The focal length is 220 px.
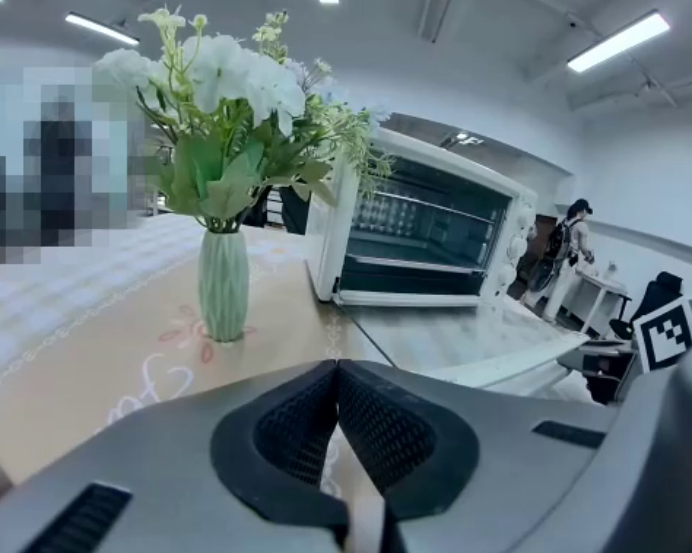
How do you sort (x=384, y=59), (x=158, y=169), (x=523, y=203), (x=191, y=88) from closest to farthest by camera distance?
(x=191, y=88) < (x=158, y=169) < (x=523, y=203) < (x=384, y=59)

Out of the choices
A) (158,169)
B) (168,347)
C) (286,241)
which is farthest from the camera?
(286,241)

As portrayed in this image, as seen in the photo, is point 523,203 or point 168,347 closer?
point 168,347

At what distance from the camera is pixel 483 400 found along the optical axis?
6.7 cm

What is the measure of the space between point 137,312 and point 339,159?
34.5cm

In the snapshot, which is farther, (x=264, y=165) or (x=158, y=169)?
(x=264, y=165)

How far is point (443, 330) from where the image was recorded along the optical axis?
37.2 centimetres

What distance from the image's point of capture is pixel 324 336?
0.30m

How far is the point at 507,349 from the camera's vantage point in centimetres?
34.4

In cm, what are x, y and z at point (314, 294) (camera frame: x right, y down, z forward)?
(-5.7, 3.2, 40.0)

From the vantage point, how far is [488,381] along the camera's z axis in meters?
0.27

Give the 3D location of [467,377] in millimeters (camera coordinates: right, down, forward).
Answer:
(167, 140, 273)

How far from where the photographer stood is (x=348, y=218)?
288mm

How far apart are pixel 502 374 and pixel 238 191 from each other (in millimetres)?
406

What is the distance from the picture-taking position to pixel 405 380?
0.09 metres

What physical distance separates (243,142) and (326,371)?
6.71 inches

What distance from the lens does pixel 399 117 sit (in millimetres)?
2889

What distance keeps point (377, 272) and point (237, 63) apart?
31.7cm

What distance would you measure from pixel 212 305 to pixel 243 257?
2.37 inches

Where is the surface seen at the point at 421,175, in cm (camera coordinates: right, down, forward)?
(11.4, -14.9, 30.1)

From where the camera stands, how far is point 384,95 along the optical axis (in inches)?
103.18

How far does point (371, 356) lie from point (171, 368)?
0.775 feet

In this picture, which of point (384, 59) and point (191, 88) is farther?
point (384, 59)
